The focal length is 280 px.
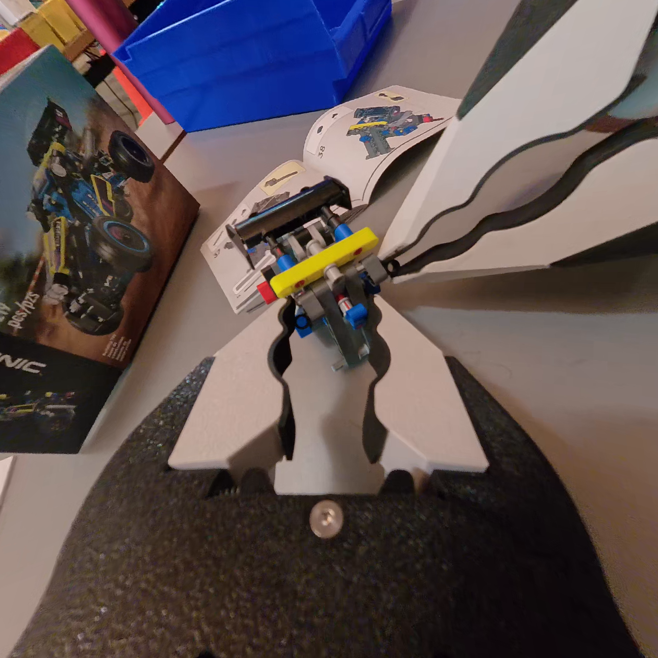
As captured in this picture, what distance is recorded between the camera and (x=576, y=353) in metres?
0.13

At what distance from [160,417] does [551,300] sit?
0.18 m

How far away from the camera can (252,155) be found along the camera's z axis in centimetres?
32.0

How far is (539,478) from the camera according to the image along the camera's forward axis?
6.0 centimetres

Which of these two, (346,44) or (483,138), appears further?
(346,44)

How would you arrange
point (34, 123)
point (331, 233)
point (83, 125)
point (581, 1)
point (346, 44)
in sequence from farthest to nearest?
point (346, 44)
point (83, 125)
point (34, 123)
point (331, 233)
point (581, 1)

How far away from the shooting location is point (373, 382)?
155 millimetres

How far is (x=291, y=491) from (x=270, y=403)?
0.10 metres

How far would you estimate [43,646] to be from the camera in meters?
0.04

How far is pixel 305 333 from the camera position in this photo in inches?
6.26

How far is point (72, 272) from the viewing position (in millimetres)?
198

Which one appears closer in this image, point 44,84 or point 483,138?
point 483,138

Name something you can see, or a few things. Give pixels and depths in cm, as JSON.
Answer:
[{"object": "open instruction booklet", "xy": [356, 142], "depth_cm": 22.6}, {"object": "small brick model", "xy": [320, 263], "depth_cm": 12.6}, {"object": "grey table", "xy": [534, 374], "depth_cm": 13.3}]

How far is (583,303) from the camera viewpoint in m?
0.14

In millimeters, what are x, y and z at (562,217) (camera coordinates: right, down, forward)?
(77, -37, 91)

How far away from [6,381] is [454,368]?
0.835ft

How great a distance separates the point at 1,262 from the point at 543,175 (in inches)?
13.41

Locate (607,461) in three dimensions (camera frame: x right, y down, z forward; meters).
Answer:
(0.113, 0.054, 0.112)
